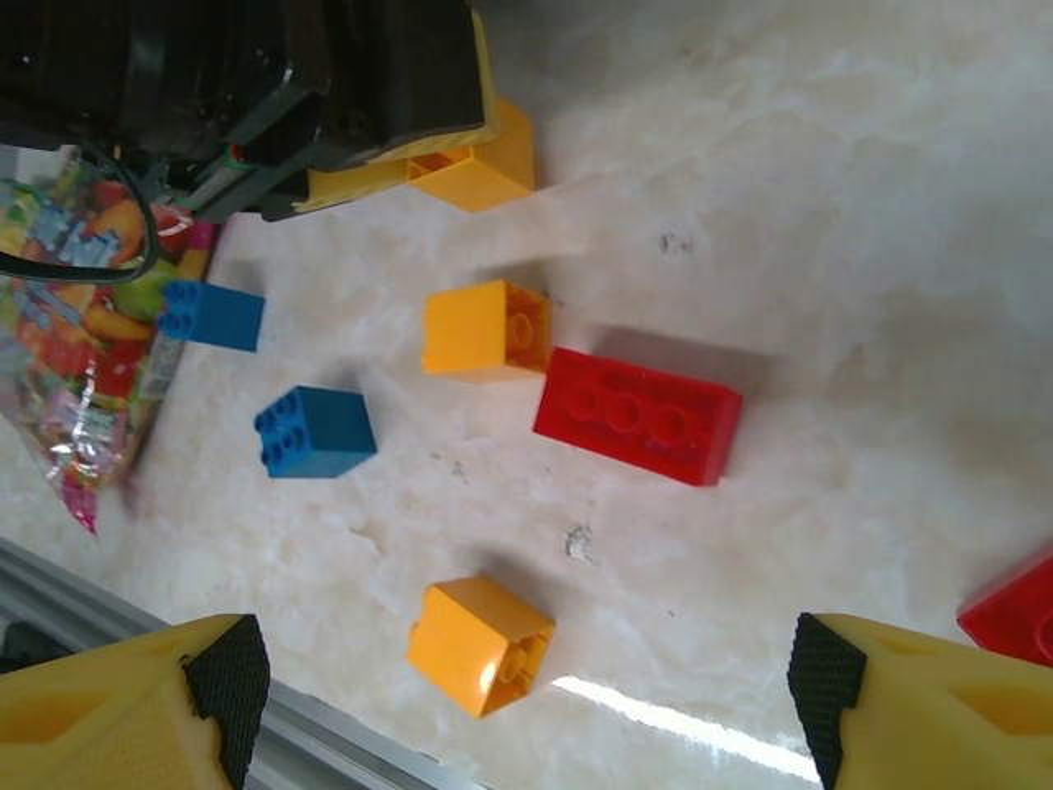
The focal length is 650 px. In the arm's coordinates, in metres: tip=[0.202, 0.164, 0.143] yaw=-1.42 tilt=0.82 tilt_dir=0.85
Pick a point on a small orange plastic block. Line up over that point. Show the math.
Small orange plastic block: pixel (481, 641)
Where the gripper would land: (769, 565)
Gap right in the picture: about -0.090 m
Gap up in the picture: about -0.027 m
Picture right, in the arm's axes = (cos(yaw), sin(yaw)) = (cos(-1.42), sin(-1.42)) = (0.150, -0.989)
Picture up, in the arm's axes = (-sin(yaw), cos(yaw)) = (0.989, 0.150)
Move = gap right * picture right + gap up * picture up = -0.090 * (0.150, -0.989) + (-0.027) * (0.989, 0.150) = (-0.040, 0.085) m
Target = tip + move = (0.202, 0.164) + (-0.040, 0.085) = (0.162, 0.249) m
Length of the move = sqrt((-0.040)^2 + 0.085^2) = 0.094 m
Lined up to begin with (within 0.02 m)? 0.094 >= 0.02, so no
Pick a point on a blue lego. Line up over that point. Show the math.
Blue lego: pixel (316, 435)
Where the gripper would land: (769, 565)
Gap right in the picture: about -0.177 m
Gap up in the picture: about 0.049 m
Picture right, in the arm's axes = (cos(yaw), sin(yaw)) = (cos(-1.42), sin(-1.42)) = (0.150, -0.989)
Picture up, in the arm's axes = (-sin(yaw), cos(yaw)) = (0.989, 0.150)
Move = gap right * picture right + gap up * picture up = -0.177 * (0.150, -0.989) + 0.049 * (0.989, 0.150) = (0.022, 0.182) m
Target = tip + move = (0.202, 0.164) + (0.022, 0.182) = (0.224, 0.346) m
Length of the move = sqrt(0.022^2 + 0.182^2) = 0.183 m
Lined up to begin with (within 0.02 m)? 0.183 >= 0.02, so no
